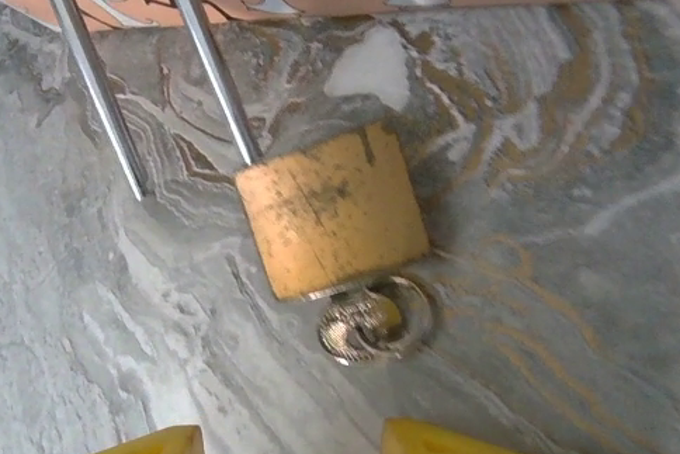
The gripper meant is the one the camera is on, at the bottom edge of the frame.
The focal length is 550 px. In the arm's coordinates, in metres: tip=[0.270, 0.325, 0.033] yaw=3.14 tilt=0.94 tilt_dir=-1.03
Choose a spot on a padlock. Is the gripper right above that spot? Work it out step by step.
Padlock: pixel (332, 211)
Where the gripper would land: (340, 446)
Offset right in the image ≈ 0.015 m
Offset up in the image ≈ 0.037 m
Image right, in the arm's axes = (cos(yaw), sin(yaw)) = (cos(3.14), sin(3.14)) = (-1.000, 0.002)
Image up, in the arm's axes = (-sin(yaw), cos(yaw)) = (-0.002, -1.000)
Move = offset right × image right + offset up × image up = 0.015 × (-1.000, 0.002) + 0.037 × (-0.002, -1.000) = (-0.015, -0.037) m
New position = tip + move = (0.270, 0.325) + (-0.015, -0.037) = (0.255, 0.288) m
Length of the move = √((-0.015)² + (-0.037)²) = 0.040 m
Lined up (within 0.02 m)? 0.040 ≥ 0.02, so no
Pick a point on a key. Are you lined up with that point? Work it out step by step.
Key: pixel (375, 321)
Where the gripper would land: (340, 446)
Offset right in the image ≈ 0.011 m
Offset up in the image ≈ 0.022 m
Image right, in the arm's axes = (cos(yaw), sin(yaw)) = (cos(3.14), sin(3.14)) = (-1.000, 0.002)
Image up, in the arm's axes = (-sin(yaw), cos(yaw)) = (-0.002, -1.000)
Move = offset right × image right + offset up × image up = 0.011 × (-1.000, 0.002) + 0.022 × (-0.002, -1.000) = (-0.011, -0.022) m
New position = tip + move = (0.270, 0.325) + (-0.011, -0.022) = (0.259, 0.303) m
Length of the move = √((-0.011)² + (-0.022)²) = 0.025 m
Lined up (within 0.02 m)? 0.025 ≥ 0.02, so no
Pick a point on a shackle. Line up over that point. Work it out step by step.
Shackle: pixel (90, 59)
Where the gripper would land: (340, 446)
Offset right in the image ≈ -0.022 m
Offset up in the image ≈ 0.069 m
Image right, in the arm's axes = (cos(yaw), sin(yaw)) = (cos(3.14), sin(3.14)) = (-1.000, 0.002)
Image up, in the arm's axes = (-sin(yaw), cos(yaw)) = (-0.002, -1.000)
Move = offset right × image right + offset up × image up = -0.022 × (-1.000, 0.002) + 0.069 × (-0.002, -1.000) = (0.022, -0.069) m
New position = tip + move = (0.270, 0.325) + (0.022, -0.069) = (0.292, 0.256) m
Length of the move = √(0.022² + (-0.069)²) = 0.072 m
Lined up before the move (within 0.02 m)? 0.072 ≥ 0.02, so no
